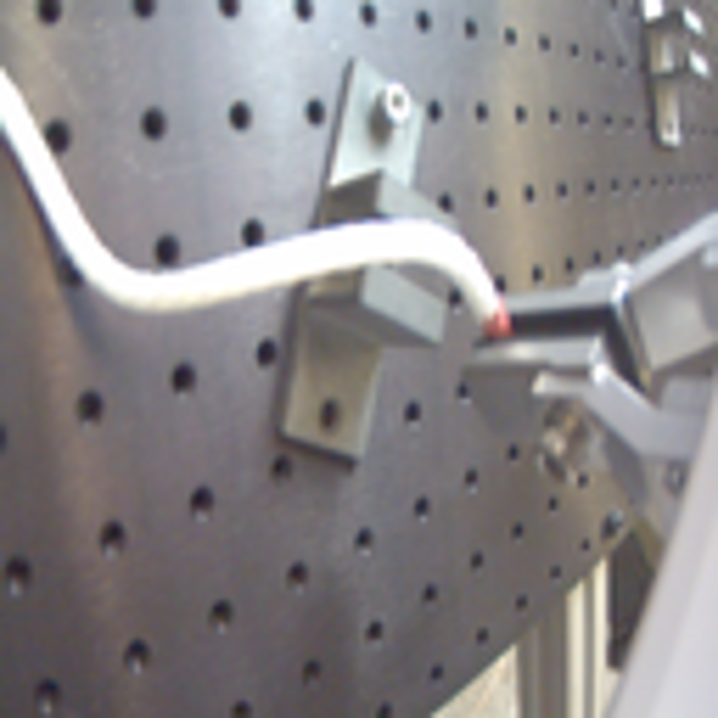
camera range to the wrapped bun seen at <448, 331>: not in this picture
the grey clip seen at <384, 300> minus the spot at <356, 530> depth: -0.032 metres
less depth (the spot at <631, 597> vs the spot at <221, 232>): the spot at <221, 232>
